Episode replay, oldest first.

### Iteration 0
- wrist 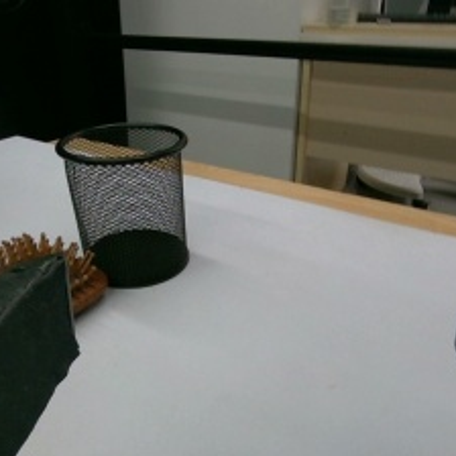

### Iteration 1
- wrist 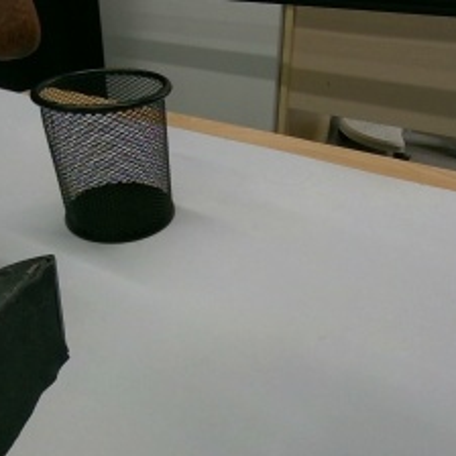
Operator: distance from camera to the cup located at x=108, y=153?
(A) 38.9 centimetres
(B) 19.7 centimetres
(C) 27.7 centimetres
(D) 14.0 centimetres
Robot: C
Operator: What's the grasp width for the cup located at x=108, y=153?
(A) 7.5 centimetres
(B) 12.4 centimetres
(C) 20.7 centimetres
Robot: A
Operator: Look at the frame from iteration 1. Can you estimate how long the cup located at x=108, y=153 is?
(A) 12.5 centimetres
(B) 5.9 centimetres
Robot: A
